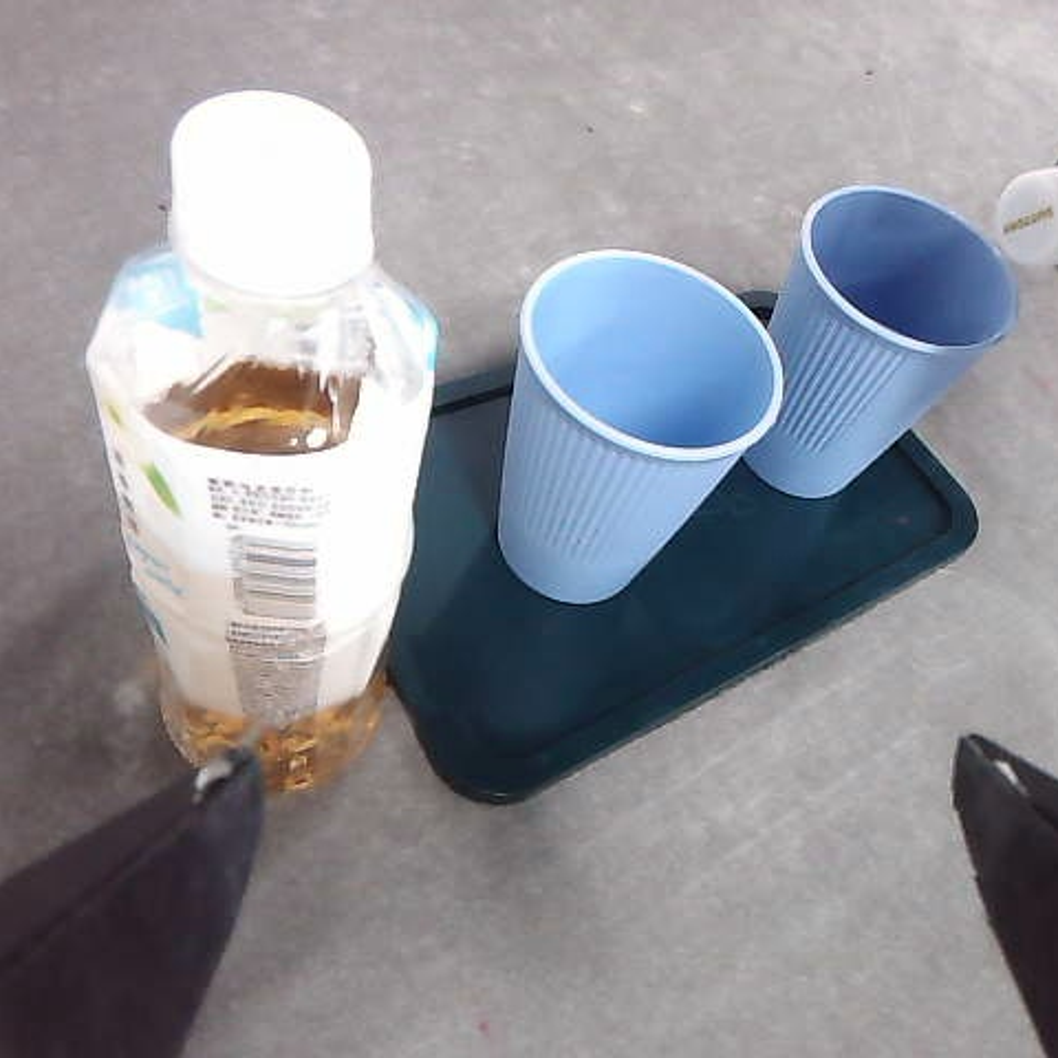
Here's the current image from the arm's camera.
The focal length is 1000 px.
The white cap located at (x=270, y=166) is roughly 3 cm across.
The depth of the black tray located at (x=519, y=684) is 35 cm.
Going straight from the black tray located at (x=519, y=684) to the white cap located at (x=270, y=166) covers 22 cm.
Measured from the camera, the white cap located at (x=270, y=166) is 16 cm away.
